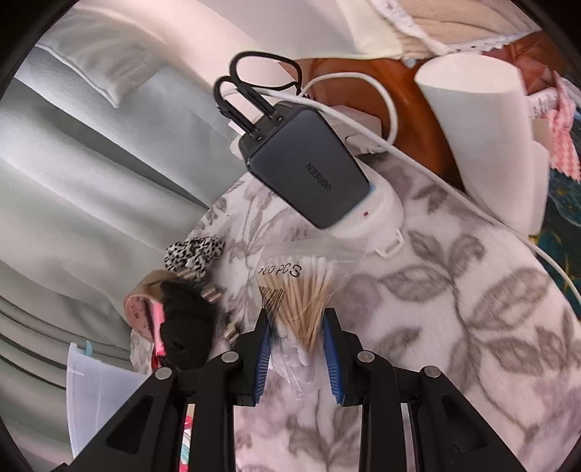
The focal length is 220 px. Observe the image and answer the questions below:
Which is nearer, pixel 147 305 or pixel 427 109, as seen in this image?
pixel 427 109

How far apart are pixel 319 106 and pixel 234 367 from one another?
4.42 inches

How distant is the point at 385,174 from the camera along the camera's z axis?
154 mm

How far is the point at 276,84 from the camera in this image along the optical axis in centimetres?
23.9

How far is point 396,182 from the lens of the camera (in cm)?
14.5

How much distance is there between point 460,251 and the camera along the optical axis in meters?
0.100

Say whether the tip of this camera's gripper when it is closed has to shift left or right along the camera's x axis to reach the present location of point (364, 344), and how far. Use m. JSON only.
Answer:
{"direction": "right", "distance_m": 0.041}

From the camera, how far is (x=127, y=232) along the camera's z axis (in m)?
0.263

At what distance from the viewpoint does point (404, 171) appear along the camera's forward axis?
14.4 centimetres

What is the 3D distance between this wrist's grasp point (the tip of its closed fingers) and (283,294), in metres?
0.020

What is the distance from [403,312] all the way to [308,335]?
0.054m

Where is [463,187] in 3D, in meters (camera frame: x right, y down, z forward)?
(0.114, -0.044, 0.113)

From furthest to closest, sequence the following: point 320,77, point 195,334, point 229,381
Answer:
point 195,334
point 320,77
point 229,381

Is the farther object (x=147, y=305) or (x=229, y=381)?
(x=147, y=305)

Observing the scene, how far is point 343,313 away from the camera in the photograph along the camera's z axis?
135mm

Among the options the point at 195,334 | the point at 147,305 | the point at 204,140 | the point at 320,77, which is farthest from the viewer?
the point at 204,140

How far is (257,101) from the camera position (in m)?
0.089

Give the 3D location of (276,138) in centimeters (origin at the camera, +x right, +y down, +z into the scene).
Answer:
(-0.7, -4.9, 8.7)

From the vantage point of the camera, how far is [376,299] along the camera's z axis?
124 mm

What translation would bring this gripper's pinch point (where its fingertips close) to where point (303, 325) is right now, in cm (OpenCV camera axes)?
(0.4, 0.0, -2.0)

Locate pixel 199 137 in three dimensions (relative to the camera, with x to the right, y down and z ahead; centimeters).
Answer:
(-12.1, -14.9, 24.4)

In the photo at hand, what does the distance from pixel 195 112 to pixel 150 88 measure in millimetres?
72

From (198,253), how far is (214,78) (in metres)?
0.224

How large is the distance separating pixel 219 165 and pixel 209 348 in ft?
0.771

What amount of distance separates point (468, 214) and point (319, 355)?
0.397ft

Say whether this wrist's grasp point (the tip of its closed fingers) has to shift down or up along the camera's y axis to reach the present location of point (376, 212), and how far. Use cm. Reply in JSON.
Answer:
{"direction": "up", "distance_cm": 5.9}

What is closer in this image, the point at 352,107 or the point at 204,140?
the point at 352,107
